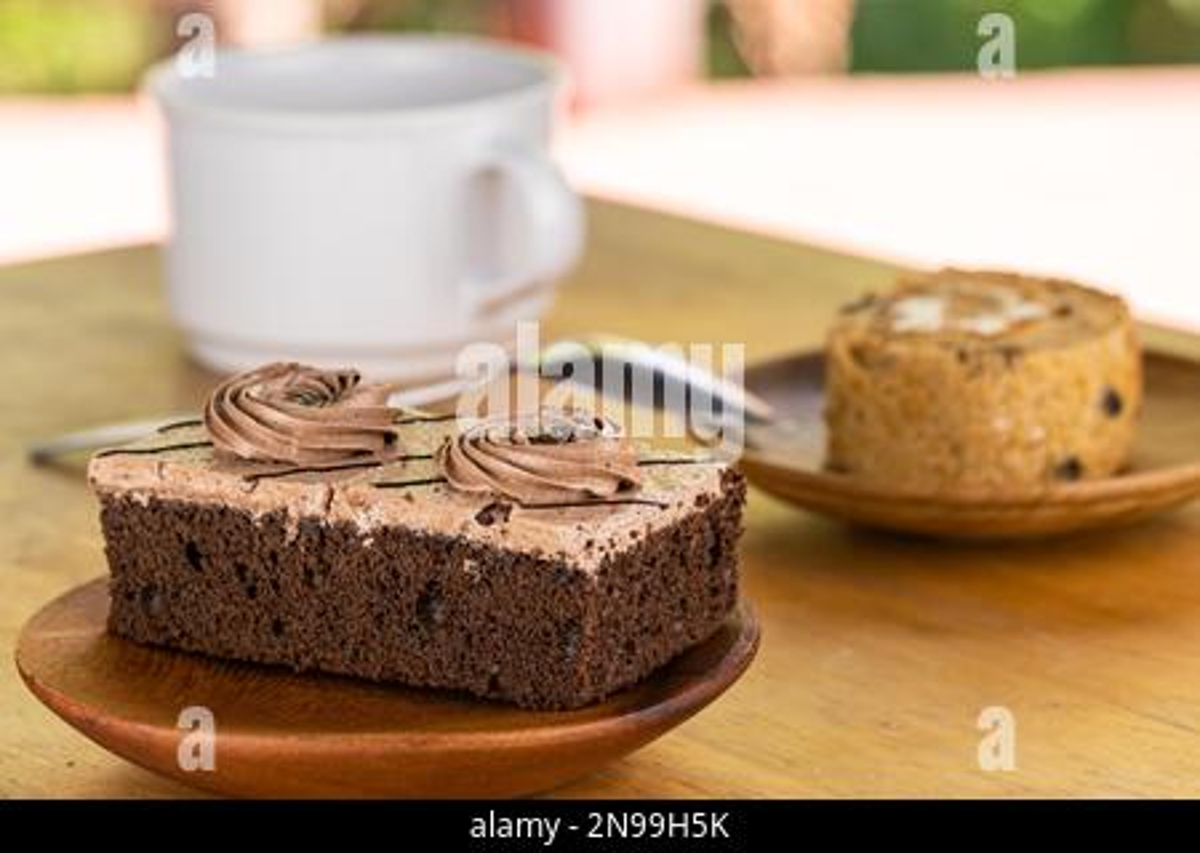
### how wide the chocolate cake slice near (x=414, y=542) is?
0.045 m wide.

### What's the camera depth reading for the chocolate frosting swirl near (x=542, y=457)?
It's roughly 0.659 m from the lens.

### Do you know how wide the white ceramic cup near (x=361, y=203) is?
Close to 0.087 m.

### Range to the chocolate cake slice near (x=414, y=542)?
0.665 m, roughly.

